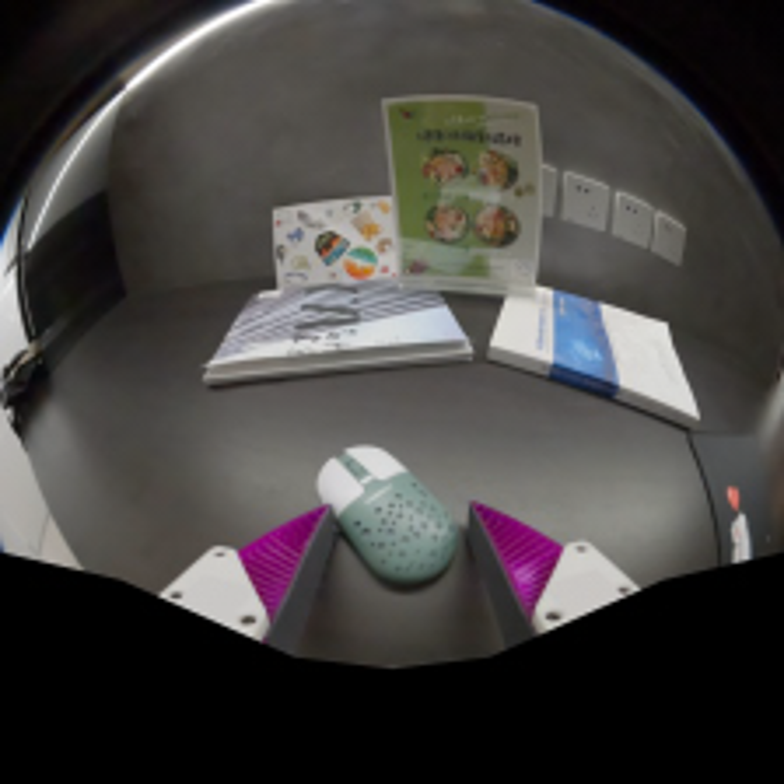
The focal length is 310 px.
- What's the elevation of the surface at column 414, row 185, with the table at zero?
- Approx. 0.176 m
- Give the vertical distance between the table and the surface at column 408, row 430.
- Approx. 0.000 m
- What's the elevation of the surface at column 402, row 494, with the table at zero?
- Approx. 0.033 m
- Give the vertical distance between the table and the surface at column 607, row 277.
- Approx. 0.068 m
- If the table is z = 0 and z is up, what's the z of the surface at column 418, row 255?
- Approx. 0.067 m
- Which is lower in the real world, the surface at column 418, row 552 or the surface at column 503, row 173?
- The surface at column 418, row 552
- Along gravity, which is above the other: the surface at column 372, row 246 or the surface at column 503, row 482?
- The surface at column 372, row 246
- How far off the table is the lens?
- Approx. 0.196 m
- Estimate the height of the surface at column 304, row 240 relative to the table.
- Approx. 0.088 m
